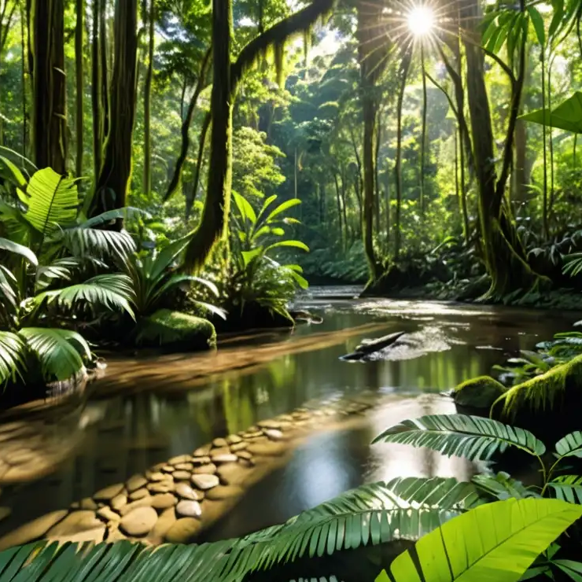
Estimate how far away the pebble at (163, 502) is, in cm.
183.1
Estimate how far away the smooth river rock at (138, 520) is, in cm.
167.8
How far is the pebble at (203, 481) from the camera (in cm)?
201.8
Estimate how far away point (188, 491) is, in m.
1.909
